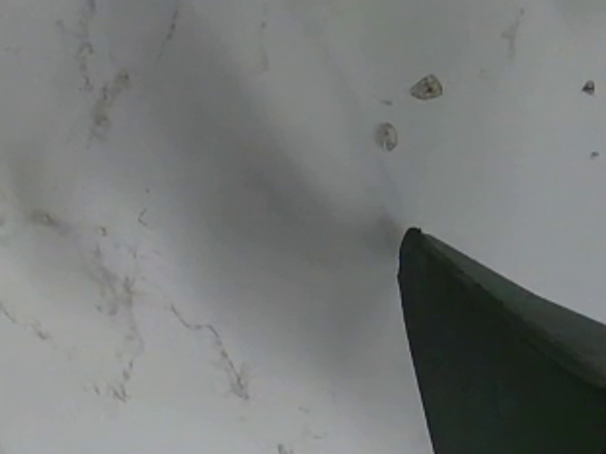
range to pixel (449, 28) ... 14 cm
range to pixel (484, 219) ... 15 cm
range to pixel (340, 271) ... 16 cm
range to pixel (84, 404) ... 19 cm
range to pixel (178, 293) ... 17 cm
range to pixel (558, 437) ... 9 cm
